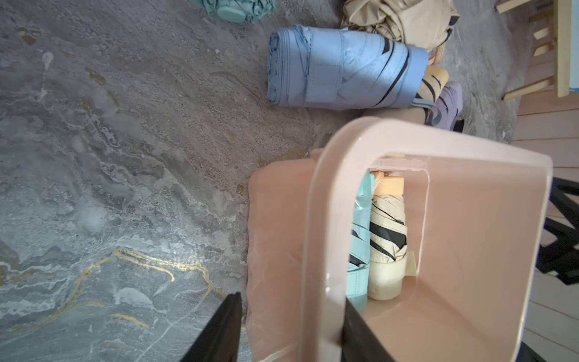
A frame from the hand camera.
Before approaching the pale pink plastic storage box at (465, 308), how far must I move horizontally and vertically to be lined up?
(1) right 21.5 centimeters, down 14.1 centimeters (2) left 21.5 centimeters, up 14.1 centimeters (3) right 21.5 centimeters, up 14.1 centimeters (4) left 21.5 centimeters, down 14.1 centimeters
Answer: 1
How far is it, along the gripper's heading, from the fingertips to the pale pink plastic storage box?
(1) 16.4 centimeters (2) 8.9 centimeters (3) 30.0 centimeters
Answer: 2
